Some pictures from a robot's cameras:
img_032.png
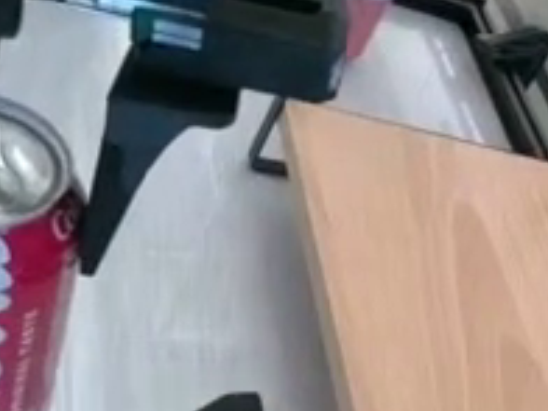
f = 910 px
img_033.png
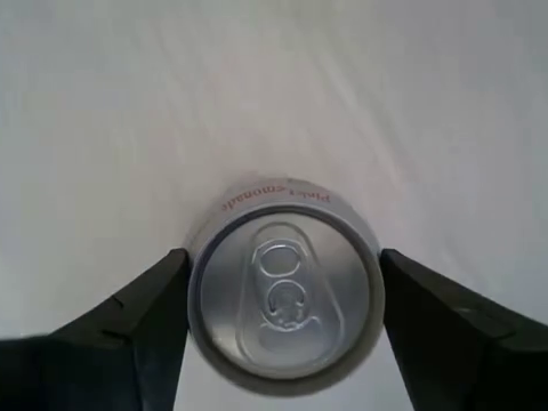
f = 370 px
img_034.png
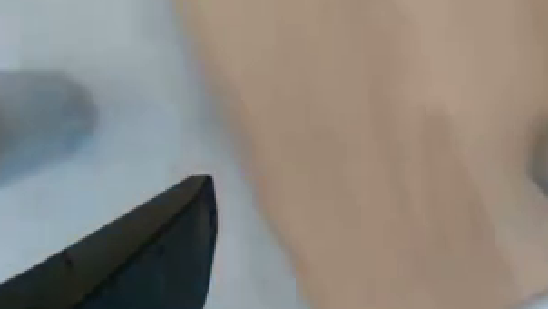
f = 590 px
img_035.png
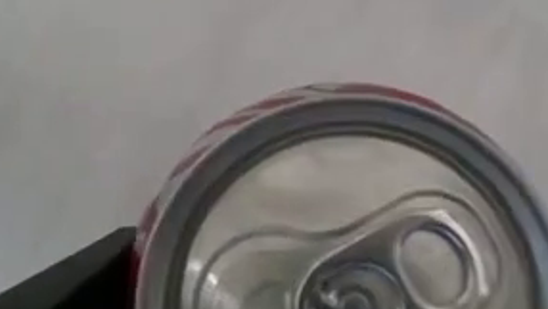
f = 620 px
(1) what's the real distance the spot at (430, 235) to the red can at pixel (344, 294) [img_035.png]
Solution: ~1.5 cm
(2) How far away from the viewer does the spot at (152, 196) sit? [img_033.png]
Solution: ~22.0 cm
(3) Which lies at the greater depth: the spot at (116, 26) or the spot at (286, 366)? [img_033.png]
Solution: The spot at (116, 26)
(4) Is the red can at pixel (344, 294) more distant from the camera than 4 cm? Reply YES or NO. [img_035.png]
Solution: YES
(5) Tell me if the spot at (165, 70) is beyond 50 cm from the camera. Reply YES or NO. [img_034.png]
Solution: NO
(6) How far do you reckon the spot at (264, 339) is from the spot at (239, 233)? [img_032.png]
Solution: ~6.5 cm
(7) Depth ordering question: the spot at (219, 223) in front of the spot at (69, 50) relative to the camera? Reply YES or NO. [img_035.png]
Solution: YES
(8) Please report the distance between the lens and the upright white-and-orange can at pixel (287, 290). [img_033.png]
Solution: ~10.0 cm
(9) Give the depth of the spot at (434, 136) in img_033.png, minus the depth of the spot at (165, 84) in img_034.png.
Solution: -10.9 cm
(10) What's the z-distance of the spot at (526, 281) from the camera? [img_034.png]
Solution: ~30.4 cm
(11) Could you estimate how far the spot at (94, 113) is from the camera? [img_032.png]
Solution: ~49.0 cm
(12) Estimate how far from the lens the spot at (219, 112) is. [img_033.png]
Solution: ~22.1 cm
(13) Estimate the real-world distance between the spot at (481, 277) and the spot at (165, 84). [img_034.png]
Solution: ~20.1 cm
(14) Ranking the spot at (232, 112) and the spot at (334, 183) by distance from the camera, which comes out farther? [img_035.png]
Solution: The spot at (232, 112)
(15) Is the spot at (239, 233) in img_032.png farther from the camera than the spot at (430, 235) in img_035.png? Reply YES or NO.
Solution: YES
